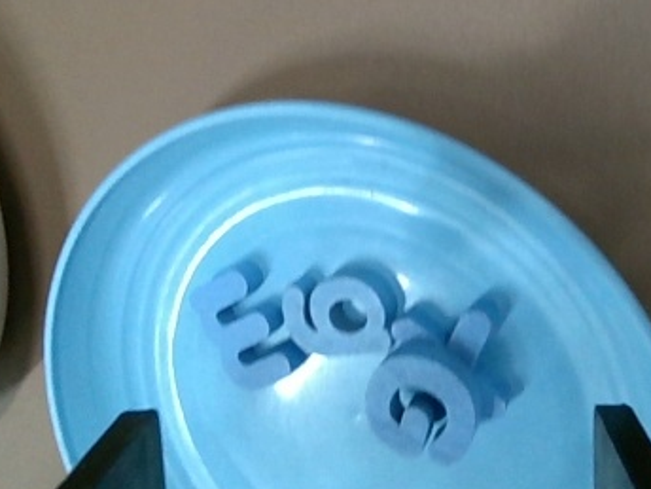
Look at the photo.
For the TCP to reach the blue plate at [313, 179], what translation is needed in the TCP frame? Roughly is fine. About 2 cm to the left, 5 cm up and 4 cm forward.
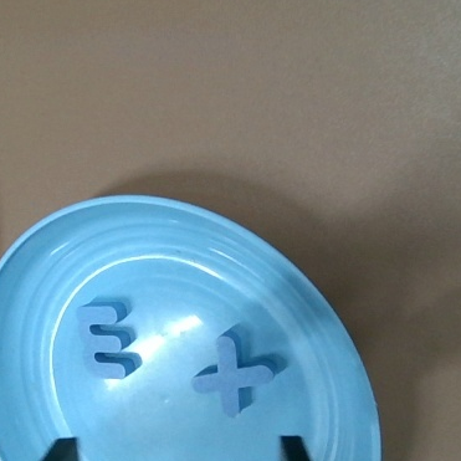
For the TCP to reach the blue plate at [24, 302], what translation is needed in the TCP frame? Roughly is fine. About 8 cm to the left, 4 cm up and 8 cm forward.
